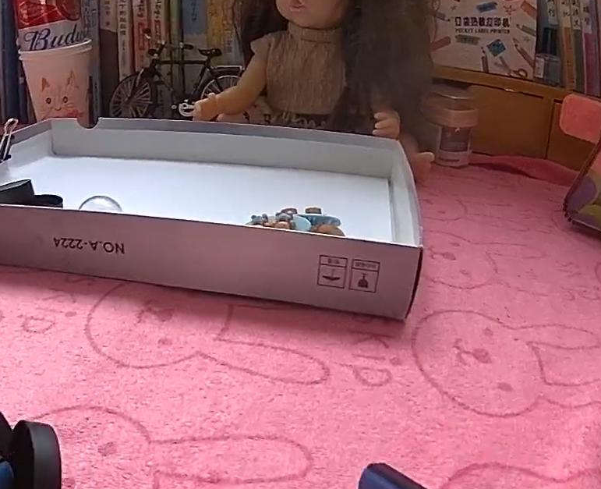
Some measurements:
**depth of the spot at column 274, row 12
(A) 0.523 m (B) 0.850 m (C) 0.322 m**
(A) 0.523 m

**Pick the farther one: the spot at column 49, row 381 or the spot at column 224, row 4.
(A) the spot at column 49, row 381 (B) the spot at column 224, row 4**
(B) the spot at column 224, row 4

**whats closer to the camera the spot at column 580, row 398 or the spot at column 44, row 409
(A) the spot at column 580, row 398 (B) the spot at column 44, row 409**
(B) the spot at column 44, row 409

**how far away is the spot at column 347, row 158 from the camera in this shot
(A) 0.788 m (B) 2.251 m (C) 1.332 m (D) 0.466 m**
(D) 0.466 m

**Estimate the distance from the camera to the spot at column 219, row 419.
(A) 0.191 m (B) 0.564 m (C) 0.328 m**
(A) 0.191 m

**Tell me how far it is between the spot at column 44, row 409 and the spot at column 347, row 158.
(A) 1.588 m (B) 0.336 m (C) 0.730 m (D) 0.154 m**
(B) 0.336 m

